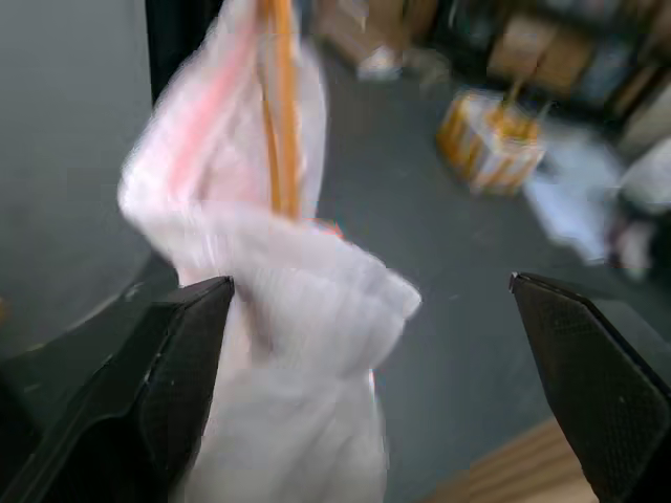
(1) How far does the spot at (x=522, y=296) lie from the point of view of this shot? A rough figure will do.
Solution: 10 centimeters
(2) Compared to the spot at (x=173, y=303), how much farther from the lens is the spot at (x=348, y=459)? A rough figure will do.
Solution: 3 centimeters
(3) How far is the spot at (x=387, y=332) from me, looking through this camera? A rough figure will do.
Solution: 11 centimeters
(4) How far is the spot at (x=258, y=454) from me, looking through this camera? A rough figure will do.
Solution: 10 centimeters
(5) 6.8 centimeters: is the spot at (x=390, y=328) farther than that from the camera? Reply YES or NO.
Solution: YES
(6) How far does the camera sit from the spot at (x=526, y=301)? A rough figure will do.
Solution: 10 centimeters
